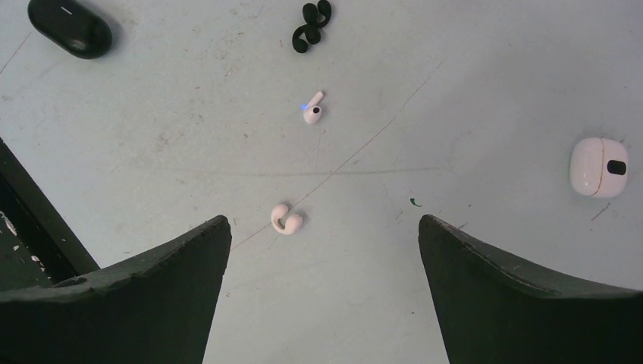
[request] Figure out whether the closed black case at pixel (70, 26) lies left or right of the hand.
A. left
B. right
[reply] A.
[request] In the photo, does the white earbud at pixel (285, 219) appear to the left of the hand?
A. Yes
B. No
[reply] A.
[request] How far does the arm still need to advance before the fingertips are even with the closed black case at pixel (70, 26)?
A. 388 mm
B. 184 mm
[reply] B.
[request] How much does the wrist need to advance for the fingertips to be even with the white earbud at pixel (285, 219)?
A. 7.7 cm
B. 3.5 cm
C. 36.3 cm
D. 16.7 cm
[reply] A.
